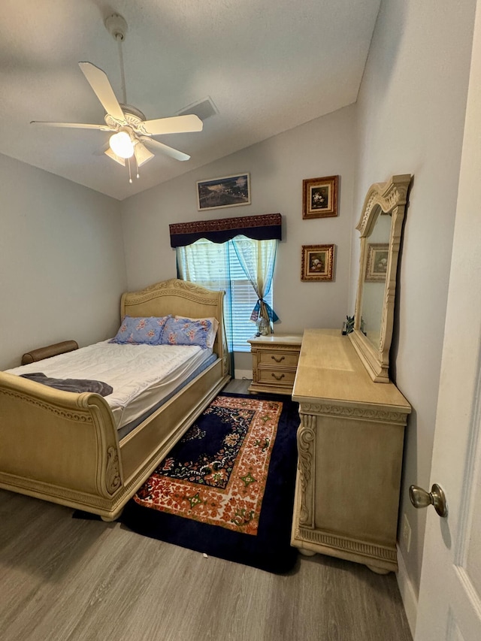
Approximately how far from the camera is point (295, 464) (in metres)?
1.92

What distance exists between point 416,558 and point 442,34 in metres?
1.91

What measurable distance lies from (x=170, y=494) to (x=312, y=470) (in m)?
1.01

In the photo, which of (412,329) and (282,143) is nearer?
(412,329)

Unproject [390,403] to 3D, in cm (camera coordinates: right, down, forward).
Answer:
(65, 36, 111)

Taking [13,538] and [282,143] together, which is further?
[282,143]

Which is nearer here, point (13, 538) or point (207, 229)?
point (13, 538)

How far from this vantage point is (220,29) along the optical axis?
5.16ft

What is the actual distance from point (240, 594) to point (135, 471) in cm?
95

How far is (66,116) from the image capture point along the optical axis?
2031mm

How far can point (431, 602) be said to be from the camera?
566mm

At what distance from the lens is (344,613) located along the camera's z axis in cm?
108

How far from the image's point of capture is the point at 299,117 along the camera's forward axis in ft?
8.77

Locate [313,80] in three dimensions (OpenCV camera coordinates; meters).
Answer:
(0.61, -2.02, 2.15)

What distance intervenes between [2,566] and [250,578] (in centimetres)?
124

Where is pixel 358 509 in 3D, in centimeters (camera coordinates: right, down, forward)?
(57, 91, 124)

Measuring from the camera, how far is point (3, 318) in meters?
2.27

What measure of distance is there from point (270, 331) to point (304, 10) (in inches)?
103

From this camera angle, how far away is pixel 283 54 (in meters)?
1.83

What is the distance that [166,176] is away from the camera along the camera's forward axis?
3.26 m

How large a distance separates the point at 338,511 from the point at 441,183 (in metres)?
1.48

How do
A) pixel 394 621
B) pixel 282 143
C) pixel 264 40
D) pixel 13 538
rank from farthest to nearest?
pixel 282 143 → pixel 264 40 → pixel 13 538 → pixel 394 621

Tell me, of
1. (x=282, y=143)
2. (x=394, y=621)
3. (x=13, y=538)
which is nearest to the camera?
(x=394, y=621)
